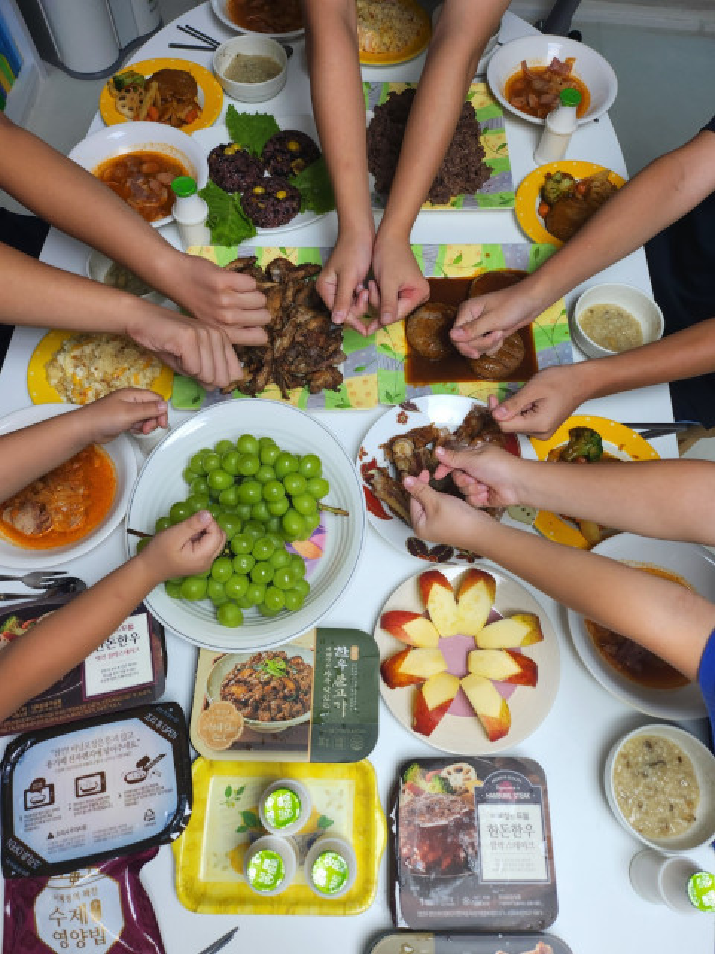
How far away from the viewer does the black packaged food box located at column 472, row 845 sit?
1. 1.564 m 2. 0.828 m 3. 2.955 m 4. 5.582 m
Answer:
2. 0.828 m
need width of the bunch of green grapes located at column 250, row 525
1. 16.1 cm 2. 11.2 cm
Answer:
1. 16.1 cm
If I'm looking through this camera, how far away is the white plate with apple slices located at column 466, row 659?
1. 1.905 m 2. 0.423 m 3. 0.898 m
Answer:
3. 0.898 m
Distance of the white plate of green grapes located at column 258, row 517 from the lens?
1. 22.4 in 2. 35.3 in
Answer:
2. 35.3 in
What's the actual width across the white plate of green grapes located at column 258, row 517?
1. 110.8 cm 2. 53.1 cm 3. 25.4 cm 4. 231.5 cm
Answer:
3. 25.4 cm
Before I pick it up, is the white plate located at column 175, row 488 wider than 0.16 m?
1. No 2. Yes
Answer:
2. Yes
